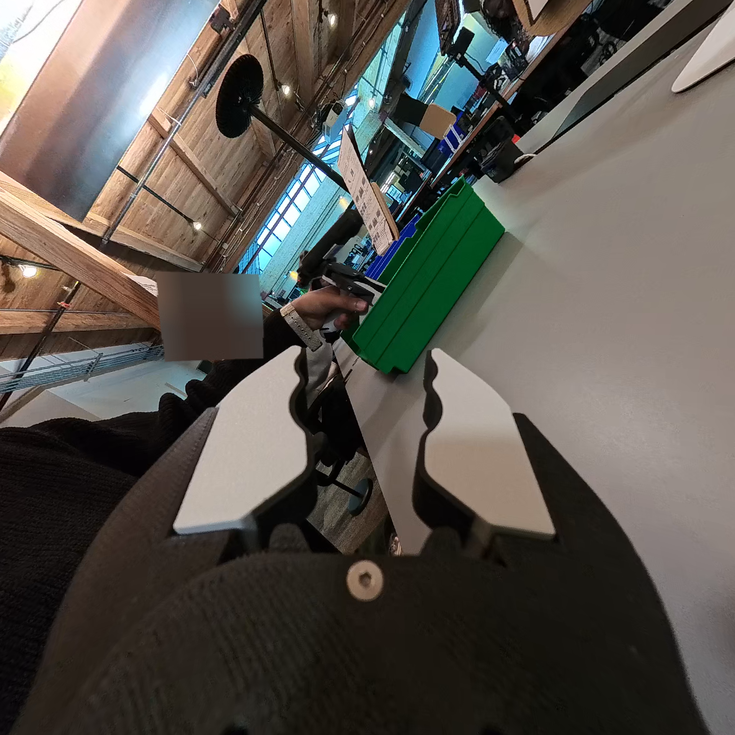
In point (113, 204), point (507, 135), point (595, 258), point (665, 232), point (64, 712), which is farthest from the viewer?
point (113, 204)

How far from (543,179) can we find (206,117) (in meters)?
4.93

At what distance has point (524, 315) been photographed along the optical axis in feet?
0.95

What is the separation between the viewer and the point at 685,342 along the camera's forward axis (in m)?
0.15

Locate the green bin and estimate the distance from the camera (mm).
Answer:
(429, 278), 452 mm

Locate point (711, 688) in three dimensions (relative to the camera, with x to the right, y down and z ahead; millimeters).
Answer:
(101, 94, 90)

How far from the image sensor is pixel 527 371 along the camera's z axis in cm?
24.0

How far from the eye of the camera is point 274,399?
0.10 meters

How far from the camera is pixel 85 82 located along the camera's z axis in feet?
6.01

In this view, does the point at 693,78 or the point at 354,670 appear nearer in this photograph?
the point at 354,670

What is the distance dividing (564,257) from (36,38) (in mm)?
2943

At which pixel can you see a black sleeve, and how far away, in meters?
(79, 477), 0.305 meters

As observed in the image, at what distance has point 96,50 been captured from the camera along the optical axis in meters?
1.82

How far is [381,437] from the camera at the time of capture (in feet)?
1.35

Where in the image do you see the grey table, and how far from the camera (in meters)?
[596,318], 0.212 meters

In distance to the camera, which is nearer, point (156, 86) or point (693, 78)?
point (693, 78)

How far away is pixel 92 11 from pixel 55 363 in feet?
11.49

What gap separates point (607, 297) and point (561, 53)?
87.72 inches

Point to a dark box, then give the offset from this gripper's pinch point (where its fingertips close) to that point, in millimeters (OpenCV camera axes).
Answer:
[501,155], offset (266, -414, 466)

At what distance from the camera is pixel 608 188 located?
29.6cm

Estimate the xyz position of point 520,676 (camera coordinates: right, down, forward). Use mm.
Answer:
(20, 41, 41)
